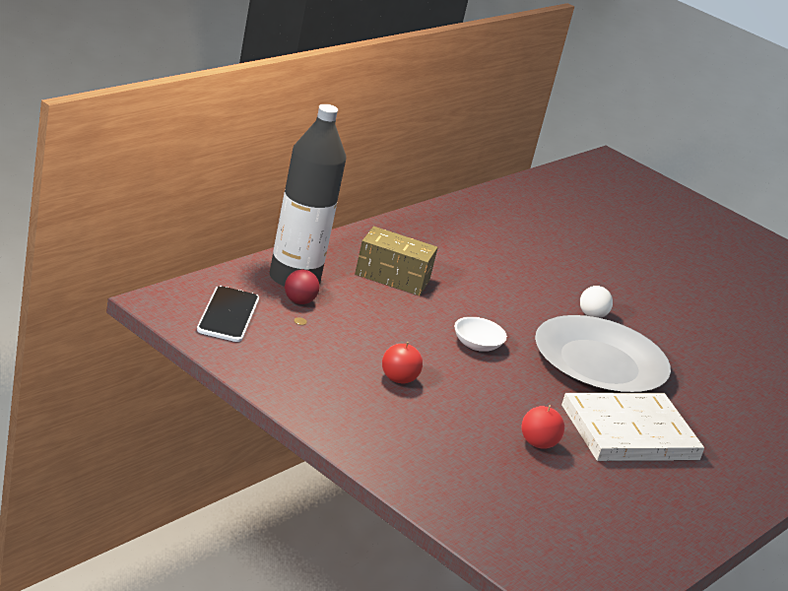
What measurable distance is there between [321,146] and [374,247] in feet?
0.791

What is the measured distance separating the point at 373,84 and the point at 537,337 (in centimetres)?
69.8

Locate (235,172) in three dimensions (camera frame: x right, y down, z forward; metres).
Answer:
(-0.287, -0.222, 2.769)

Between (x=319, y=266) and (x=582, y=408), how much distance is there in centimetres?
50.6

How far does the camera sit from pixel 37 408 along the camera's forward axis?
8.771 ft

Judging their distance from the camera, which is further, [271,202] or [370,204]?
[370,204]

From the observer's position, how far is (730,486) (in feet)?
7.527

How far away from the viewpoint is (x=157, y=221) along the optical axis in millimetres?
2672

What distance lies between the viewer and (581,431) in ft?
7.637

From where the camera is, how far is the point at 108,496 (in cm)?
294.7

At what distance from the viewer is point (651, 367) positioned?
99.72 inches

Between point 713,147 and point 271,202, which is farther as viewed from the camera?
point 713,147

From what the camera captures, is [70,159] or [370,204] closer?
[70,159]

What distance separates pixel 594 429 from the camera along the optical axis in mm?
2306

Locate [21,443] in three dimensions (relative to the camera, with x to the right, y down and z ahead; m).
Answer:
(-0.656, 0.261, 2.685)

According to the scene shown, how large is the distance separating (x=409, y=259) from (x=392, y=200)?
0.621 meters

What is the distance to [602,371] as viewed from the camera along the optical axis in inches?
98.55
